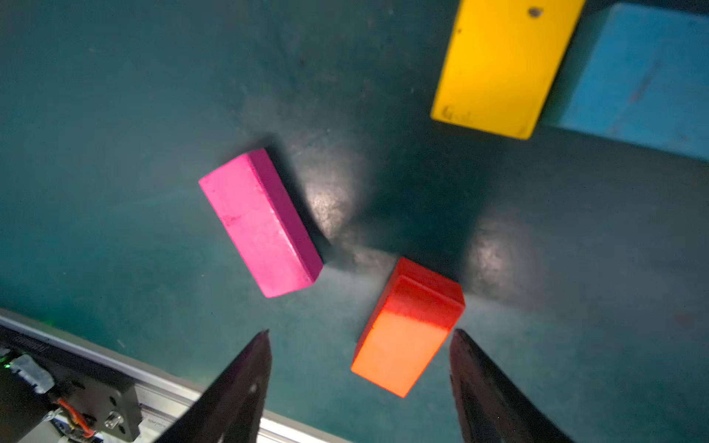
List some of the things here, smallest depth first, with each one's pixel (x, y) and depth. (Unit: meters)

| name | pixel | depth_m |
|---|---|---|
| yellow block | [503, 58] | 0.073 |
| pink block | [247, 193] | 0.104 |
| orange block | [418, 307] | 0.105 |

